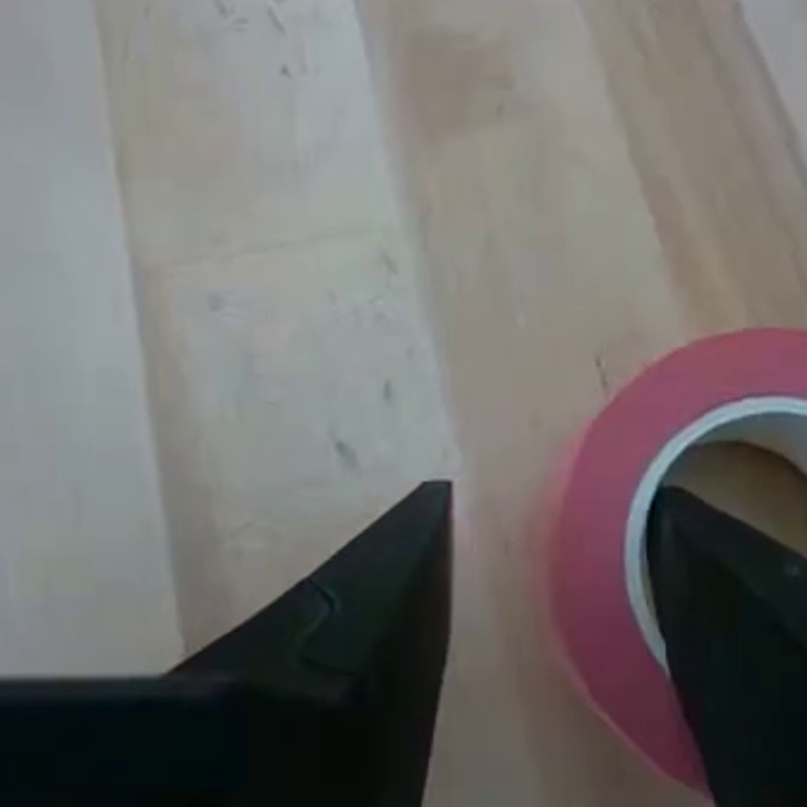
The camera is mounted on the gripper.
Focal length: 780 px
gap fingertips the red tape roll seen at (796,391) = 3.7cm
